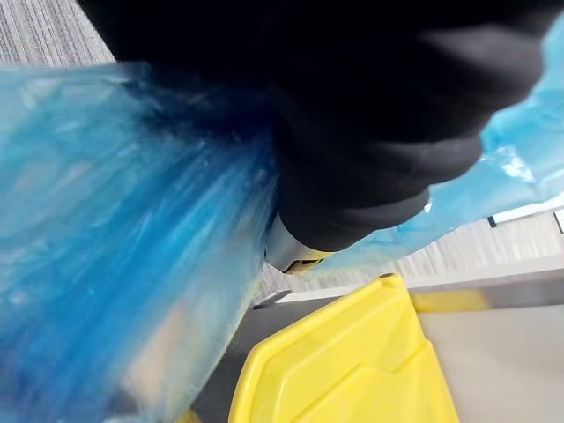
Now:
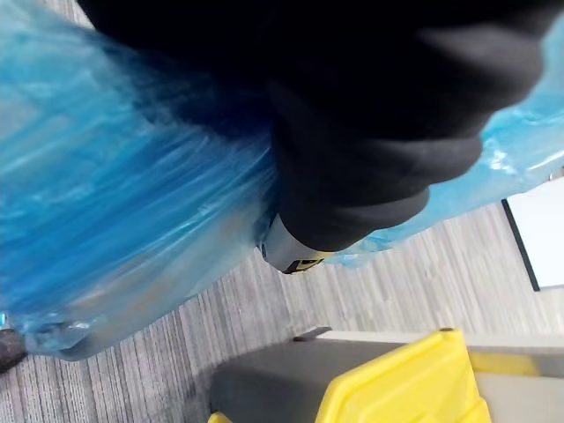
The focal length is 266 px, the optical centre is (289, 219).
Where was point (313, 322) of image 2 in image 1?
[274, 288]
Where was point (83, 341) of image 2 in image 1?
moved
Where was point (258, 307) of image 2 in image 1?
hidden
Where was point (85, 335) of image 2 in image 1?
moved
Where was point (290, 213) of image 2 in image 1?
on the gripper
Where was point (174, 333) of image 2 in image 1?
hidden
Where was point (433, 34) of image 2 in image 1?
on the gripper
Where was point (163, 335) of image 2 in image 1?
hidden
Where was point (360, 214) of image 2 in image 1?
on the gripper
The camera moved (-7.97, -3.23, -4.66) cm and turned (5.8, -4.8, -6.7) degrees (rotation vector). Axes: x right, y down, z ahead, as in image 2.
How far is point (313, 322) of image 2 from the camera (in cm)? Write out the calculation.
Same point in image 1: (274, 288)
Lens distortion: small
With the camera's turn undone = (274, 288) rotated by (-5.8, 4.8, 6.7) degrees = (286, 316)
Disparity in x = 286 - 313 = -27 px
Pixels from centre = 286 - 289 = -3 px
Depth = (focal length * move right - pixels from centre * move ahead) / disparity = (266 * (-7.97) - (-3) * (-4.66)) / (-27) = (-2120.02 - 13.98) / (-27) = -2134 / (-27) = 79.0 cm
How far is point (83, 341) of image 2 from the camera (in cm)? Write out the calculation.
Same point in image 1: it moved, so can't triangulate
Estimated depth ≈ 8.2 cm
